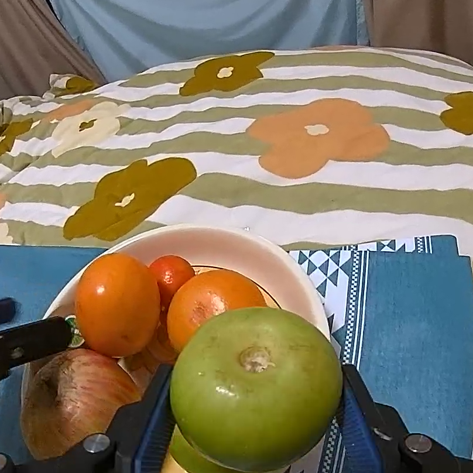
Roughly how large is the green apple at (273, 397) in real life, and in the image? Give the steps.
True span ≈ 4.8 cm
Endpoints: (181, 352), (328, 425)
Apparent span = √((328 - 181)² + (425 - 352)²) = 164 px
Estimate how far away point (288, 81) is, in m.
0.814
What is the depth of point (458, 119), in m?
0.607
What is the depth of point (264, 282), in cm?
23.2
